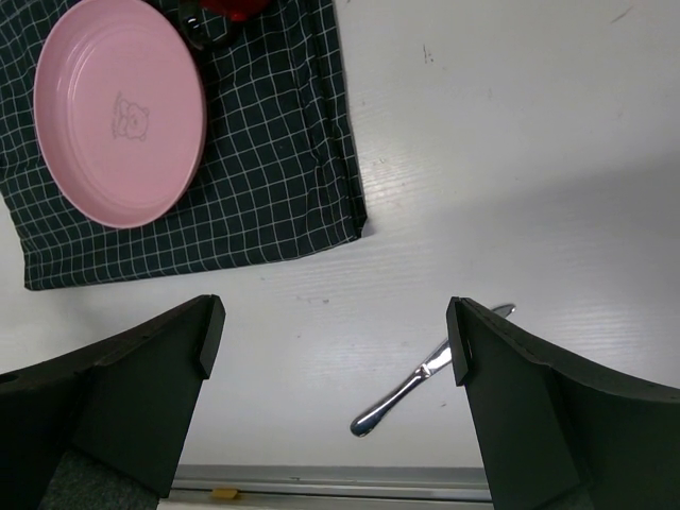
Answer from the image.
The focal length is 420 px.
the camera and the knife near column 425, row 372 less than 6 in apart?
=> no
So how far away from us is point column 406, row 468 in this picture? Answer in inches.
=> 14.9 in
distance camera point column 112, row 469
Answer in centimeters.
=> 8.7 cm
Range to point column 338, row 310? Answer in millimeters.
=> 367 mm
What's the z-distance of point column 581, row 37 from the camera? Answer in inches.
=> 10.5 in
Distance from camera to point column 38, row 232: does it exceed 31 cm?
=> yes
